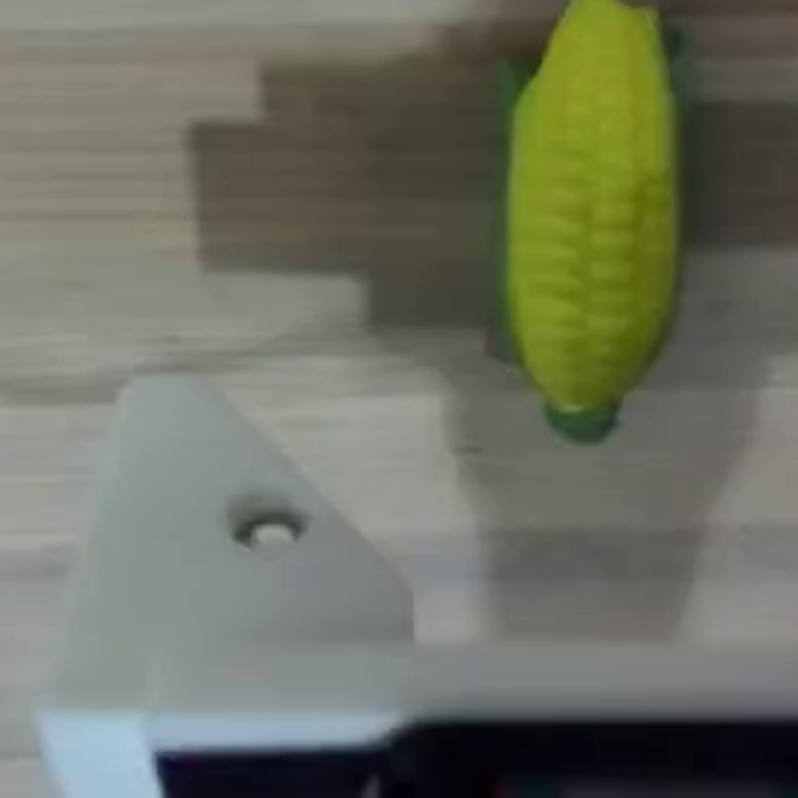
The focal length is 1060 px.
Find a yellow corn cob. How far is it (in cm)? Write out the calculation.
Position in the image: (592, 228)
Endpoints: (507, 209), (682, 216)
Apparent size = sqrt((682 - 507)**2 + (216 - 209)**2) = 175 px
True size ~ 3.3 cm
Distance from the camera = focal length * true size / apparent size = 1060 * 3.3 / 175 = 20.0 cm
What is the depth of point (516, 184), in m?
0.20
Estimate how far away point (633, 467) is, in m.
0.25
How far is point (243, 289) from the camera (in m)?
0.23
